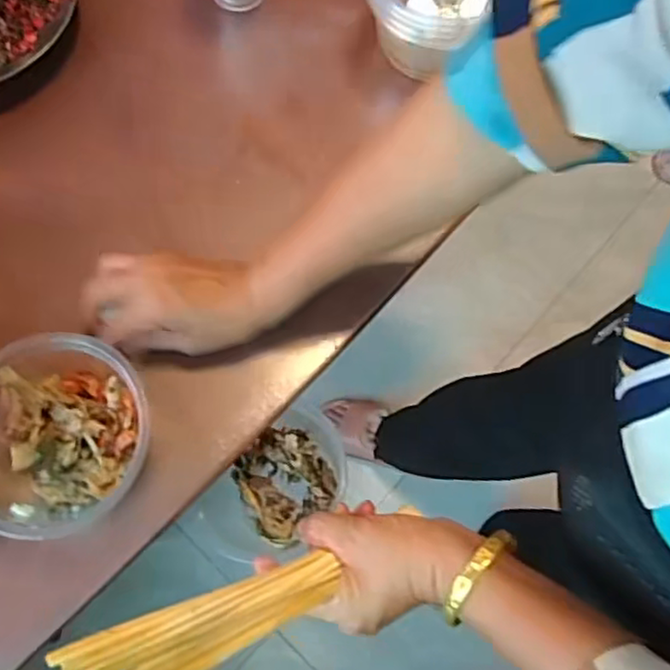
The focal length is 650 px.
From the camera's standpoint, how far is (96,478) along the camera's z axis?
39.0 cm

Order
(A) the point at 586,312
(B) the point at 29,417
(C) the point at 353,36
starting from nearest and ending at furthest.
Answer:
(B) the point at 29,417 < (C) the point at 353,36 < (A) the point at 586,312

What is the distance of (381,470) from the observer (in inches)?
45.97

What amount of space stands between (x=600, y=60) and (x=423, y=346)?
0.980 meters

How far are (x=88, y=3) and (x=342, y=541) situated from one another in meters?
0.478

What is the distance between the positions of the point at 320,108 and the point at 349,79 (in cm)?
4.2

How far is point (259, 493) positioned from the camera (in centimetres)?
49.4

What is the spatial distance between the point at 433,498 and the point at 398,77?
0.755 meters

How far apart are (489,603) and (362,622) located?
3.13 inches

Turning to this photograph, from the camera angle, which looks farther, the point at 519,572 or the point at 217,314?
the point at 217,314

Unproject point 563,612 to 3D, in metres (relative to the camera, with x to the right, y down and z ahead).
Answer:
(0.115, 0.141, 0.349)

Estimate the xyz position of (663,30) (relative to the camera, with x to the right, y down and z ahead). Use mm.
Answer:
(114, -107, 232)

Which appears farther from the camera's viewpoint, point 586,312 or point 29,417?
point 586,312

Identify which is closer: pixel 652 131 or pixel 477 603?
pixel 652 131

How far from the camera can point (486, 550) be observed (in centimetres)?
37.7

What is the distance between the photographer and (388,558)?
389mm

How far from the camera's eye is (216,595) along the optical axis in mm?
379

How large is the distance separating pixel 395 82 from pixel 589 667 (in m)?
0.443

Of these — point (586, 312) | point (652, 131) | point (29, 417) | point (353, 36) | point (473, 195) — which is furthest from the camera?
point (586, 312)

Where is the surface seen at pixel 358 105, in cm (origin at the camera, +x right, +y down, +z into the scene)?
(1.8, -19.2, 53.3)

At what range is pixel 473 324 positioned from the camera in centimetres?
125.0

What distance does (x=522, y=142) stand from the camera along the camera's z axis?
316 millimetres

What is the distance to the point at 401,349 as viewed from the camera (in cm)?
122.9
